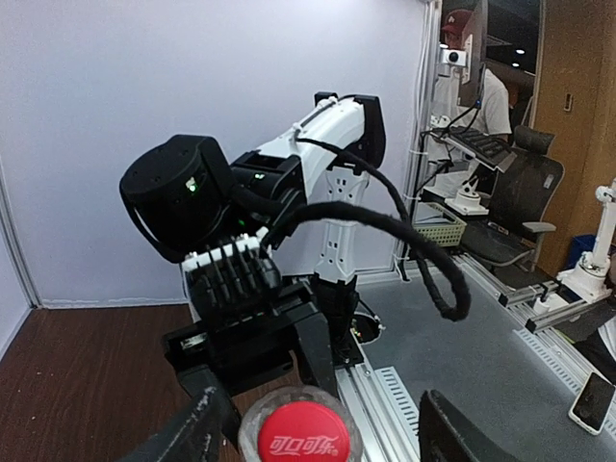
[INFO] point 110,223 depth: 638 mm
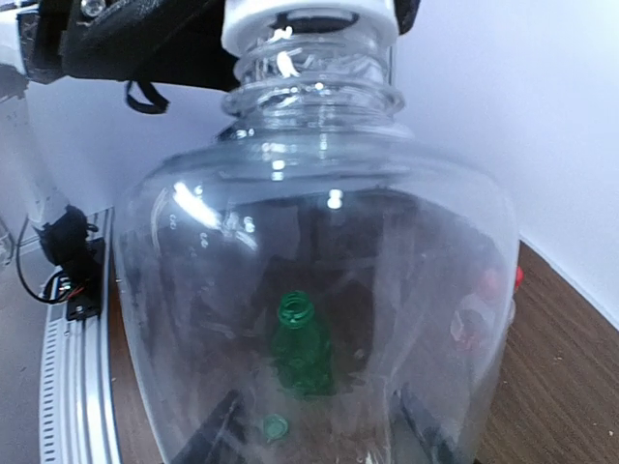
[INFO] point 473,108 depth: 567 mm
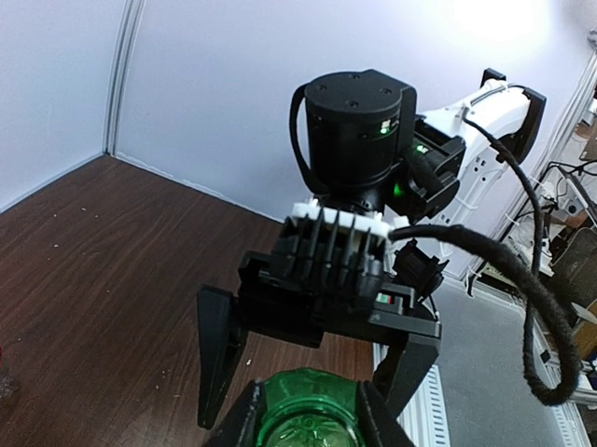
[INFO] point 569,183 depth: 524 mm
